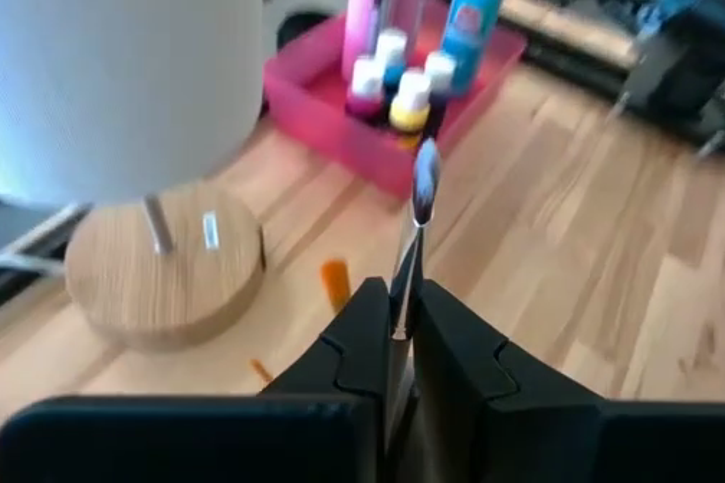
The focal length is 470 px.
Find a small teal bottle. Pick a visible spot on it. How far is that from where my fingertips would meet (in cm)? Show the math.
Where the fingertips would meet: pixel (399, 309), depth ≈ 11.0 cm
Small teal bottle: pixel (461, 42), depth ≈ 49.4 cm
Ahead = object depth - fingertip depth = 49.4 - 11.0 = 38.4 cm
Right of the fingertips ≈ 10.1 cm
Down from the fingertips ≈ -21.7 cm
Total distance = √(ahead² + right² + down²) = √(38.4² + 10.1² + (-21.7)²) = 45.2 cm
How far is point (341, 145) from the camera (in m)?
0.44
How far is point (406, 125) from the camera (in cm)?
41.3
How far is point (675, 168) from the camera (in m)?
0.52
